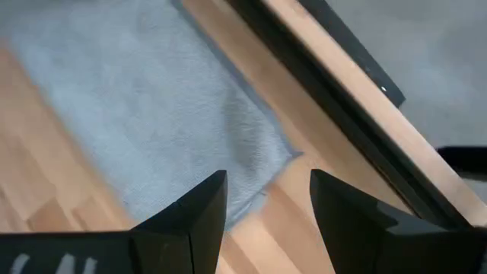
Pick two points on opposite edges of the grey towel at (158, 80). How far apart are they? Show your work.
Physical size ~ 15.2 cm
Opposite edges: (78, 141), (207, 45)
Size in pixels = sqrt((207 - 78)**2 + (141 - 45)**2) = 161 px
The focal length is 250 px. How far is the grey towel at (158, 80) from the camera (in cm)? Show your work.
Depth = focal length * physical size / size in pixels = 250 * 15.2 / 161 = 23.6 cm
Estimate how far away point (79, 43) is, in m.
0.239
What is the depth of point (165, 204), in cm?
21.7
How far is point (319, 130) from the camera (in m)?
0.205
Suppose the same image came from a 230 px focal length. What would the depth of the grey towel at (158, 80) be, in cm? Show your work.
Depth = focal length * physical size / size in pixels = 230 * 15.2 / 161 = 21.7 cm
